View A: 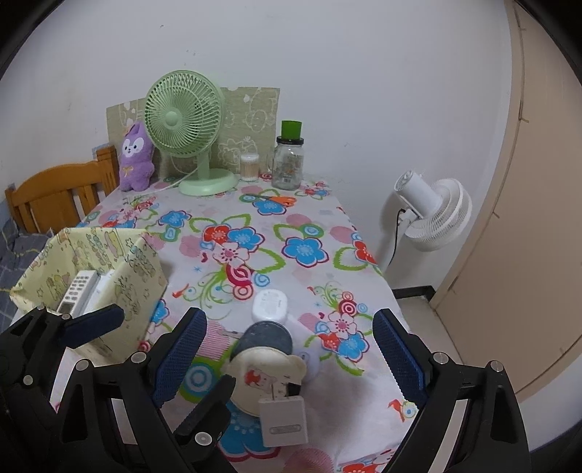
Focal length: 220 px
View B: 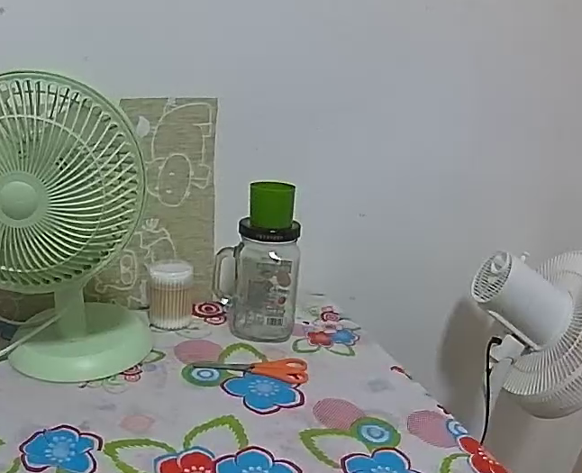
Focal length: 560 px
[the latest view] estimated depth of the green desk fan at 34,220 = 445 mm
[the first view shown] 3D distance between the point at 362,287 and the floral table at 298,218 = 212 mm
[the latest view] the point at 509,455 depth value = 1228 mm
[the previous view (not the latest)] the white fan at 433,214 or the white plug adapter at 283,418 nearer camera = The white plug adapter
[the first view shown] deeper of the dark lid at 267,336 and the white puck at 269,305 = The white puck
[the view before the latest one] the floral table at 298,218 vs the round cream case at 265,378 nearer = The round cream case
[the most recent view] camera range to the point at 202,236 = 751 mm
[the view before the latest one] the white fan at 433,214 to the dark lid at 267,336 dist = 662 mm
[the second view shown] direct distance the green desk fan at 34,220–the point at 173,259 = 270 mm
